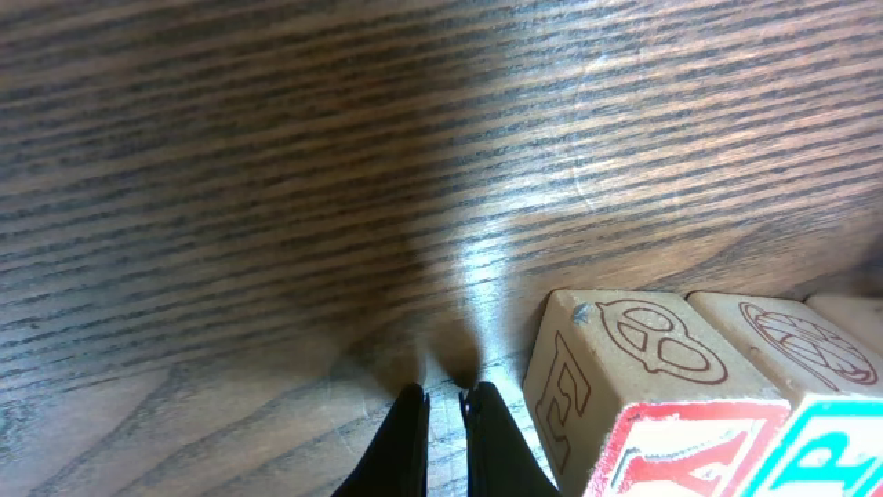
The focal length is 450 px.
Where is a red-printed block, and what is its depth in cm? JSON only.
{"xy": [657, 412], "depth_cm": 6.6}
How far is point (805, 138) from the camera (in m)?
0.081
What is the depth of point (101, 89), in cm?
6.3
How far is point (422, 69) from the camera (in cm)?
6.8
